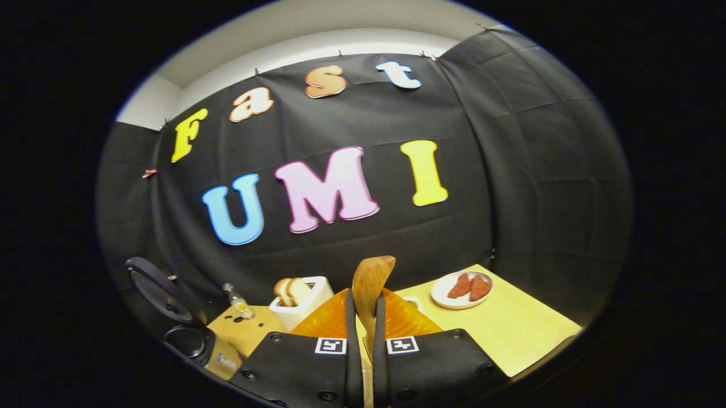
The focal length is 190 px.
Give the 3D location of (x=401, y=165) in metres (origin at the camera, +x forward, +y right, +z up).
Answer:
(0.696, 0.147, 0.192)

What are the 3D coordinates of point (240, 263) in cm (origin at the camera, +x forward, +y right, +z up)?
(62.9, -54.6, -27.9)

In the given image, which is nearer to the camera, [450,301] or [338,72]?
[450,301]

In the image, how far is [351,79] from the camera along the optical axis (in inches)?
26.78

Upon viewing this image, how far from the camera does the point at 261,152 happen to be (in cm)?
64.4

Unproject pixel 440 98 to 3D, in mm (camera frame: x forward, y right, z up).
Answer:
(723, 400, 652)

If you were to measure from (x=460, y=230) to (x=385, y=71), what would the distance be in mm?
993

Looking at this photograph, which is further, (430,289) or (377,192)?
(377,192)

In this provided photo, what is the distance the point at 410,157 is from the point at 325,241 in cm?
50.7

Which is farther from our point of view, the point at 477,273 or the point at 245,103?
the point at 245,103

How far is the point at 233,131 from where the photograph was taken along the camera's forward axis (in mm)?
622

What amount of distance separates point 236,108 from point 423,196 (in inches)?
41.34

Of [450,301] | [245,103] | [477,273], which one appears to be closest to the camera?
[450,301]

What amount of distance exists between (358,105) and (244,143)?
546mm

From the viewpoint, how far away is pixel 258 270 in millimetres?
642

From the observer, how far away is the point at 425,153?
70.8 centimetres

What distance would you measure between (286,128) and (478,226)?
1005 mm

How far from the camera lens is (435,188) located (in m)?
0.711

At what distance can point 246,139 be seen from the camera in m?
0.633

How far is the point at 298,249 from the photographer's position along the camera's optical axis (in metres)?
0.662

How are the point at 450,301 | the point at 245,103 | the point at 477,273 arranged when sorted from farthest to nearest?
the point at 245,103 > the point at 477,273 > the point at 450,301

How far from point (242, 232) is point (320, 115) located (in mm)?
651

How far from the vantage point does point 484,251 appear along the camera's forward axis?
2.436 ft
